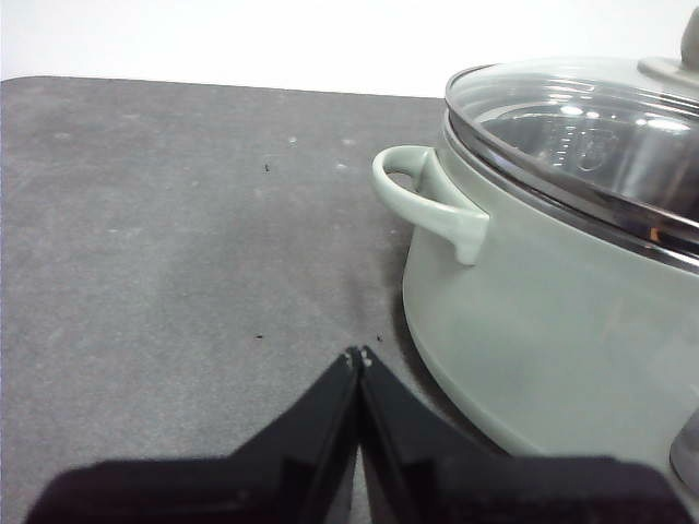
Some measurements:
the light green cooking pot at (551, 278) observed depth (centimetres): 18.3
